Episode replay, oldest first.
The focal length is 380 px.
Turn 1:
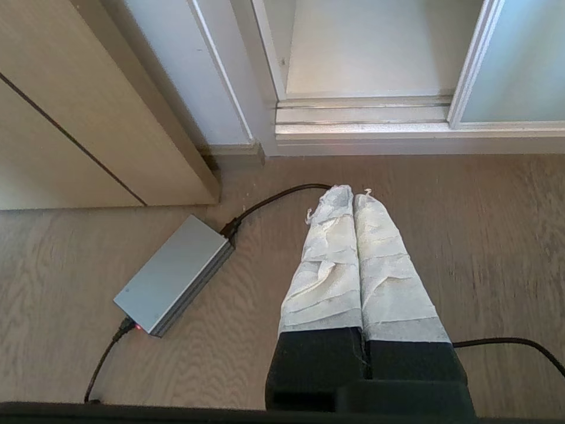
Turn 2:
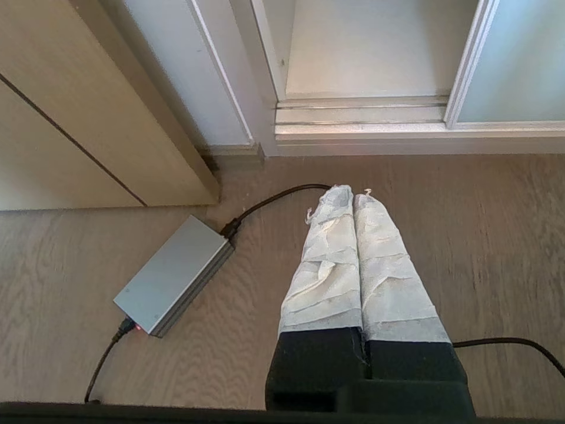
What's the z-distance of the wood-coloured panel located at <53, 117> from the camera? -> 55.9 cm
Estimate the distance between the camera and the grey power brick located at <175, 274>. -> 70.7 cm
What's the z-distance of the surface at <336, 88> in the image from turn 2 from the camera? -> 83.2 cm
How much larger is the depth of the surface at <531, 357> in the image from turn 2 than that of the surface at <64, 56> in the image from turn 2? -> 15.6 cm
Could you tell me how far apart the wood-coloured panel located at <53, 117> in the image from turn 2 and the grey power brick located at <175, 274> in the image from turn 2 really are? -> 31.1 cm
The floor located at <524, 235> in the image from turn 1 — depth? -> 69.9 cm
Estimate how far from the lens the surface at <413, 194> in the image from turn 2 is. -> 77.2 cm
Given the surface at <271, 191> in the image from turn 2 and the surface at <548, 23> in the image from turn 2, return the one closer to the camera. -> the surface at <548, 23> in the image from turn 2
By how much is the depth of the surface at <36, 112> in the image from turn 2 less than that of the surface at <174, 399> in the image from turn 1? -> 11.7 cm
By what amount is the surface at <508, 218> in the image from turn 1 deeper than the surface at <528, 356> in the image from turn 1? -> 10.7 cm
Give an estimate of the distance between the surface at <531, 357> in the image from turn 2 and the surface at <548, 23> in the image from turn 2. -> 52.5 cm
